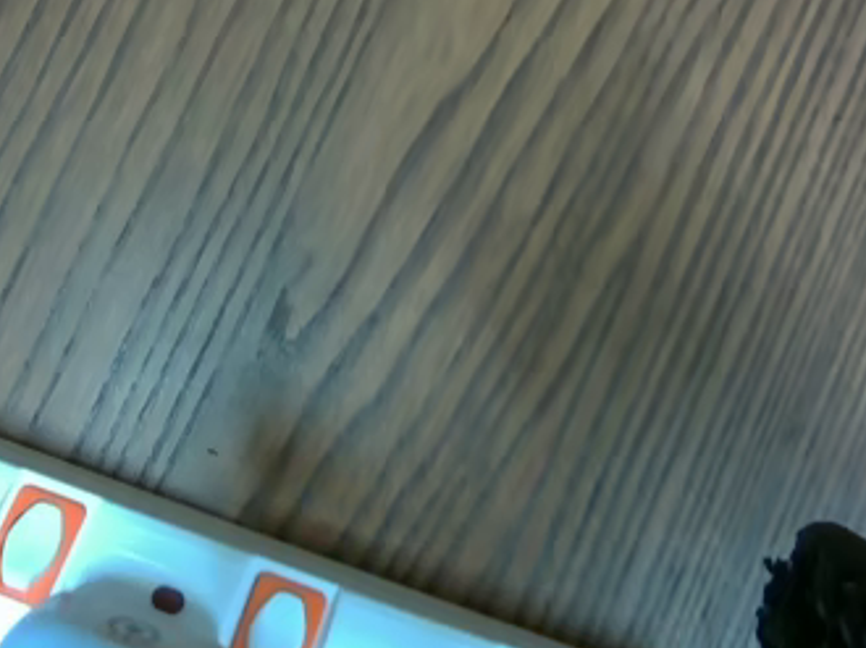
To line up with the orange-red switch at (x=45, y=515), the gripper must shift left.
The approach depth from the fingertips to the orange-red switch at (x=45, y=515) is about 0.068 meters.
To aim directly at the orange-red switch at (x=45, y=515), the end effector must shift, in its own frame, down.
